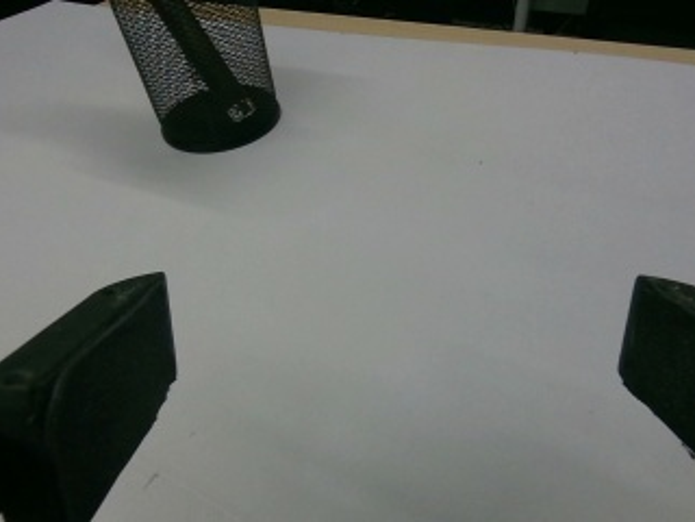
1. Could you estimate how far the point at <559, 416> is from the camera?
a. 0.164 m
b. 0.082 m
a. 0.164 m
2. Find the distance between the cup @ <209, 75> and the camera.
a. 0.095 m
b. 0.463 m
c. 0.162 m
d. 0.273 m
d. 0.273 m
3. Estimate depth: the point at <630, 405>.
a. 0.293 m
b. 0.092 m
c. 0.164 m
c. 0.164 m
4. Given 0.11 m, is the point at <324, 322> nearer the camera than that?
a. Yes
b. No
b. No
5. how far away is the point at <64, 31> from the camera in this shot
a. 0.499 m
b. 0.273 m
a. 0.499 m
6. Where along the depth axis is the point at <585, 29>, counting from the camera?
a. 2.907 m
b. 0.926 m
c. 1.641 m
b. 0.926 m
7. Checking: how far is the point at <409, 196> from my camera right now?
a. 0.257 m
b. 0.121 m
a. 0.257 m
